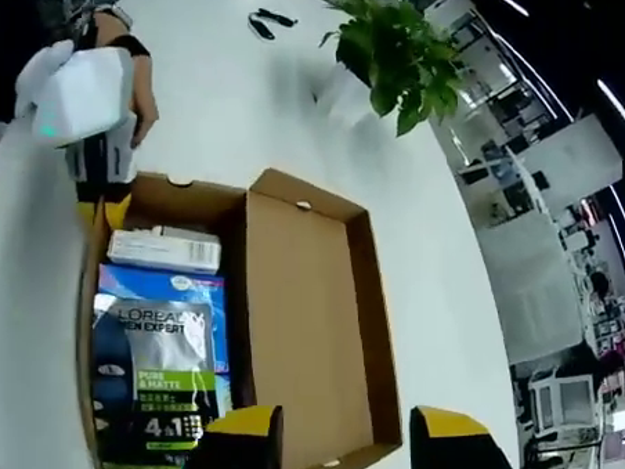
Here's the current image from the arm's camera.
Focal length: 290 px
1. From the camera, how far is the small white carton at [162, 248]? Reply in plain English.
The z-distance from the camera to the small white carton at [162, 248] is 26.0cm.
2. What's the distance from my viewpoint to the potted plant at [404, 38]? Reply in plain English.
The range from the camera to the potted plant at [404, 38] is 44.6cm.
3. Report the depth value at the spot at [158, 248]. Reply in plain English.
From the lens, the spot at [158, 248] is about 25.8cm away.
